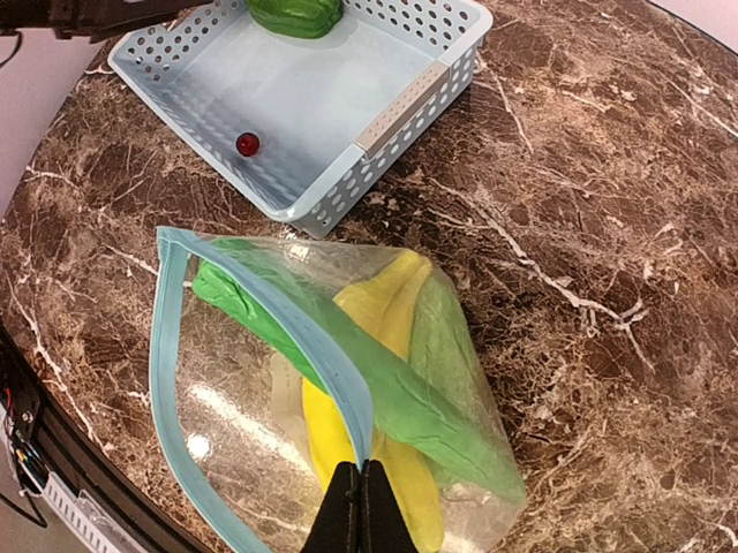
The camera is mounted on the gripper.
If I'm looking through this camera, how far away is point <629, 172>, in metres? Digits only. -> 0.265
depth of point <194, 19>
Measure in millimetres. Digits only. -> 329
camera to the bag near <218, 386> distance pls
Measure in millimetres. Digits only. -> 295
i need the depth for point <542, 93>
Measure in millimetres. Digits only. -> 291
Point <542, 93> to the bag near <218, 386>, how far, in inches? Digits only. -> 14.4
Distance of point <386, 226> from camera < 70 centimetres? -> Yes
